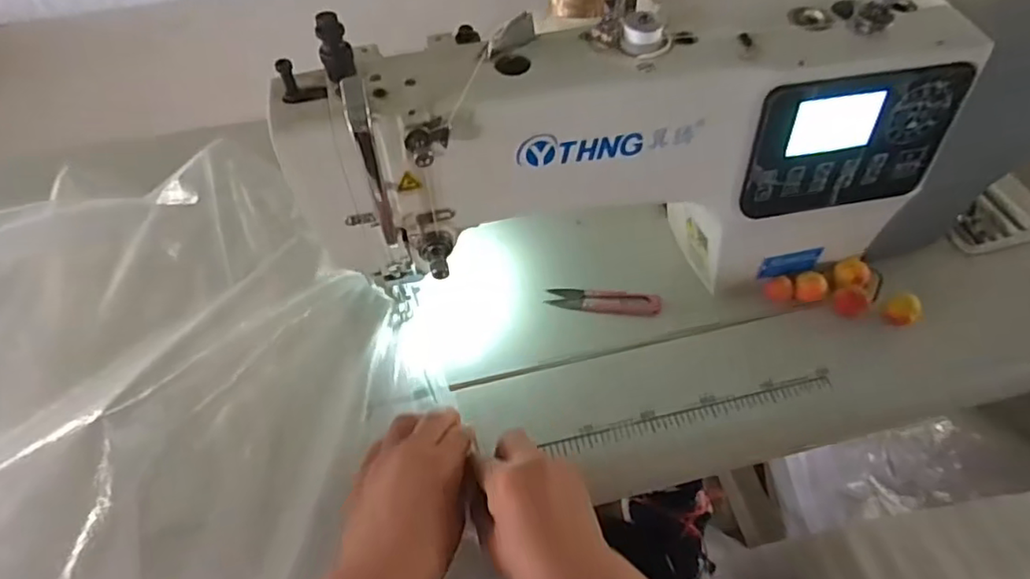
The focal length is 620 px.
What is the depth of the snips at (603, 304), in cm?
56.0
